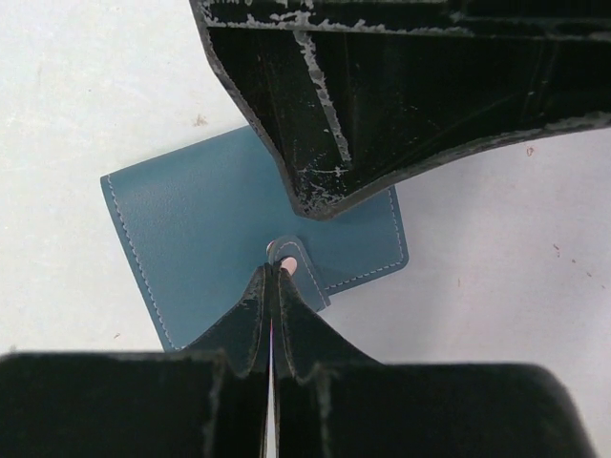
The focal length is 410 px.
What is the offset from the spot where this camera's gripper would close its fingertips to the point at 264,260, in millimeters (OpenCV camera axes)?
(-3, -5, 4)

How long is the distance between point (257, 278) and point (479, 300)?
143 mm

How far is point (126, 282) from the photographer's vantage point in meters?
0.163

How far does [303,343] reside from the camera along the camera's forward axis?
0.081 m

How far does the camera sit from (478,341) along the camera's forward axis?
227 mm

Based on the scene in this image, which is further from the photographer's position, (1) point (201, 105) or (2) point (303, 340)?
(1) point (201, 105)

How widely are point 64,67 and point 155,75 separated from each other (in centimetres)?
3.2

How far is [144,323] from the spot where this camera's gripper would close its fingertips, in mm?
63

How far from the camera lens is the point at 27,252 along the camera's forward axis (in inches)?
5.87

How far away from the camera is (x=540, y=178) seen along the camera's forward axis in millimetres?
218

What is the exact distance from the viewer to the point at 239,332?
0.086 m

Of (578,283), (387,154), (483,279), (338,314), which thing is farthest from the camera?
(578,283)

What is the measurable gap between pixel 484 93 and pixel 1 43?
154 millimetres

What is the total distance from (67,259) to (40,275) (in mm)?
12

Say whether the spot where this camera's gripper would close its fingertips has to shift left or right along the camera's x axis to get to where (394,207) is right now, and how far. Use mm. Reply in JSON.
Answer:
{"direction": "right", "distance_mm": 48}

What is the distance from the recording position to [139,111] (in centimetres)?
15.2

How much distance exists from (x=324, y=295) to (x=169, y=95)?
0.098 m

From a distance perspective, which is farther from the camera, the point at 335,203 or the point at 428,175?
the point at 428,175

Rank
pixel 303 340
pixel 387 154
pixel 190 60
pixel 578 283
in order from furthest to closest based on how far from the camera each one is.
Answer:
pixel 578 283, pixel 190 60, pixel 387 154, pixel 303 340

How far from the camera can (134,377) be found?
31 millimetres

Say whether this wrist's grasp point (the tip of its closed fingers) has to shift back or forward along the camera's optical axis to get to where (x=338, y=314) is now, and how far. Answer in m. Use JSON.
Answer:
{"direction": "forward", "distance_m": 0.048}

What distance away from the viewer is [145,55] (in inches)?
5.88

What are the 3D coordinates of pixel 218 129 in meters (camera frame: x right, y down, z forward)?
(-0.035, -0.040, 0.163)

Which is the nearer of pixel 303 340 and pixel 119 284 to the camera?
pixel 303 340

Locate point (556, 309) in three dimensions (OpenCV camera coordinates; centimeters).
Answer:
(14.0, 4.5, 24.0)

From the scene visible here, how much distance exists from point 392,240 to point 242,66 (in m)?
0.100

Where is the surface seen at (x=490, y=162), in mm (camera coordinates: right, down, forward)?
(89, -32, 206)
